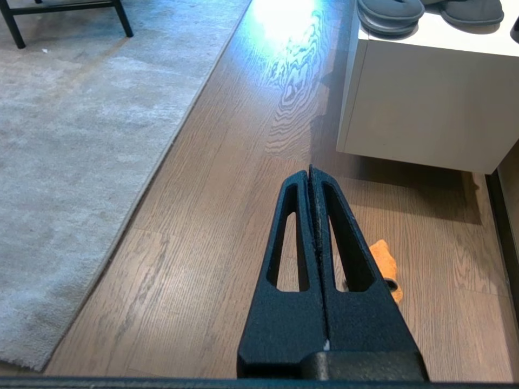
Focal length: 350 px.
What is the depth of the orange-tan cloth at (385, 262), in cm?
76.9
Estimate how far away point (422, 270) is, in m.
0.808
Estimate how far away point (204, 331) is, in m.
0.713
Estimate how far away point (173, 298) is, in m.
0.755
